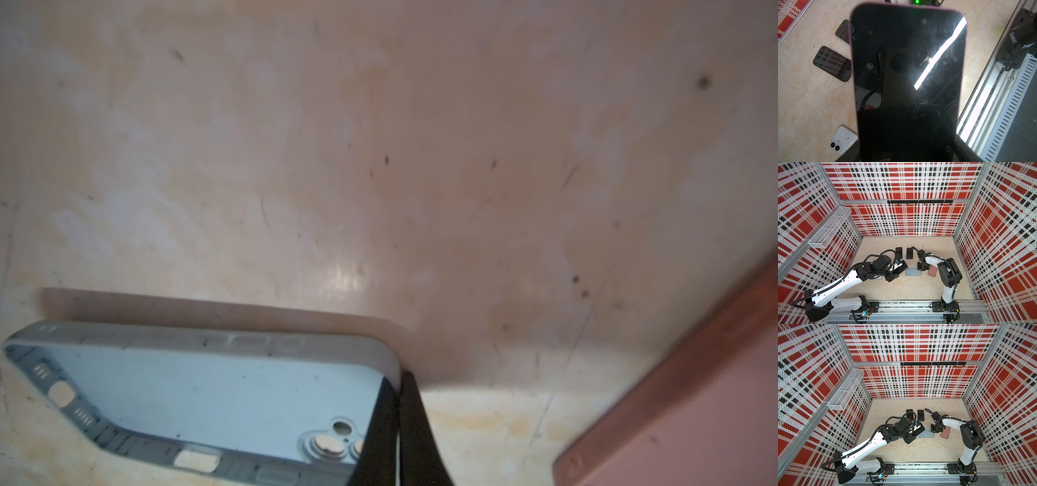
L/R offset to the pink case at (694, 420) from the tips?
Answer: Maybe 0.092m to the right.
what is distance of the pink case at (694, 420) to the camera
Answer: Close to 0.083m.
